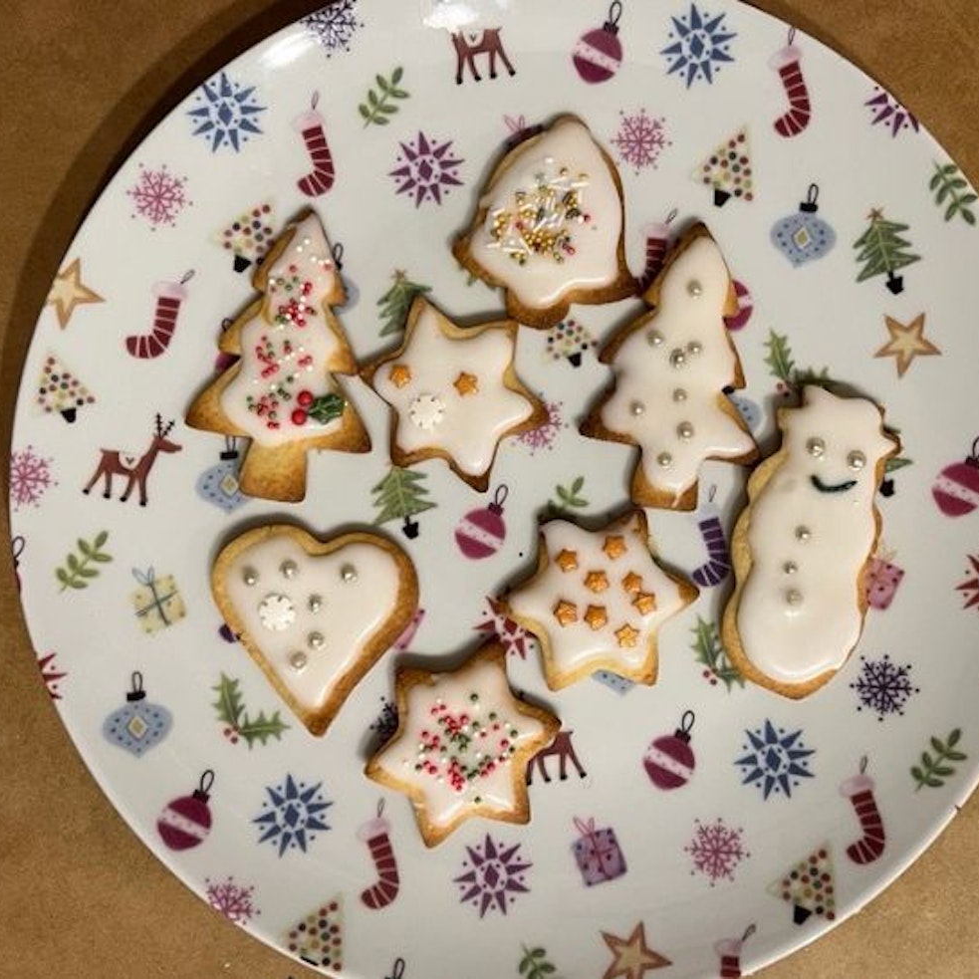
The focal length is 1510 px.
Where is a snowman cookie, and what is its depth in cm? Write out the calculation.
Location: (806, 544)
Edges: (772, 689), (841, 397)
Size in the image = sqrt((841 - 772)^2 + (689 - 397)^2) = 300 px
Physical size ≈ 7.7 cm
Distance = focal length * physical size / size in the image = 1510 * 7.7 / 300 = 38.8 cm
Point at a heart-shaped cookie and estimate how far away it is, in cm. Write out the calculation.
Location: (315, 610)
Edges: (215, 560), (387, 646)
Size in the image = sqrt((387 - 215)^2 + (646 - 560)^2) = 192 px
Physical size ≈ 4.9 cm
Distance = focal length * physical size / size in the image = 1510 * 4.9 / 192 = 38.5 cm
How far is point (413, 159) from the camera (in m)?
0.392
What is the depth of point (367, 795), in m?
0.394
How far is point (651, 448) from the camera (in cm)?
38.7
